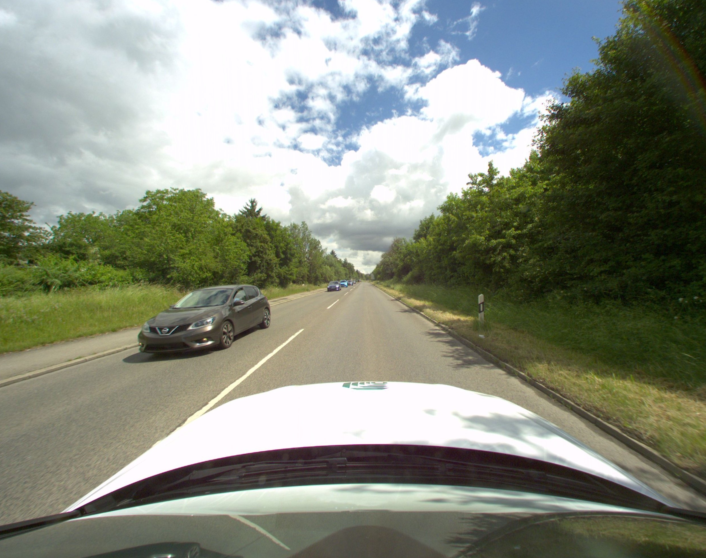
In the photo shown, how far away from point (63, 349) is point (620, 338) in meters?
12.5

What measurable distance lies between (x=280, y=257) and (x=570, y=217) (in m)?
35.4

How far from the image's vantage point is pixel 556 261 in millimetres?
9467

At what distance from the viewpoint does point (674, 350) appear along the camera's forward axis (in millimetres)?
4286

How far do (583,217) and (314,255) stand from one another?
190 feet

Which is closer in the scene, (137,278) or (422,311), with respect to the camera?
(422,311)

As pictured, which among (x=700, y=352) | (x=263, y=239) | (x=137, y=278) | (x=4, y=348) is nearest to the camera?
(x=700, y=352)

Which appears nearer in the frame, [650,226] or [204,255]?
[650,226]

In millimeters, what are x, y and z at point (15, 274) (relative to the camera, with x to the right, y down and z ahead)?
(-14771, -196, 12520)

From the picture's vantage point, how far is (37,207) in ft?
65.5

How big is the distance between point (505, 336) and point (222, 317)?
22.0 ft

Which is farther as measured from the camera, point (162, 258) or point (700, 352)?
point (162, 258)

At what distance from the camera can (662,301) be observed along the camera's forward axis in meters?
6.29

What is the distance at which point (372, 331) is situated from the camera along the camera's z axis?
8013 mm

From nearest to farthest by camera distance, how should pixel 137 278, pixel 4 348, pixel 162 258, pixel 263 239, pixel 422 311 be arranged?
pixel 4 348 < pixel 422 311 < pixel 137 278 < pixel 162 258 < pixel 263 239

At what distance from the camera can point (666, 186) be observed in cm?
567

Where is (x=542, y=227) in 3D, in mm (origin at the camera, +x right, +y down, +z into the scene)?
(7812, -2109, 11101)

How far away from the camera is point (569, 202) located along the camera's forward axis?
758 cm

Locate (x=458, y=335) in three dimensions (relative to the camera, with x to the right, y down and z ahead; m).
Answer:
(2.68, 1.41, 6.89)

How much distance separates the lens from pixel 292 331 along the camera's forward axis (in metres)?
8.21

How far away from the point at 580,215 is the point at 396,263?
133 ft

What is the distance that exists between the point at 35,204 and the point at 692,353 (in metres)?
30.4

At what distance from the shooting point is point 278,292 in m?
29.4
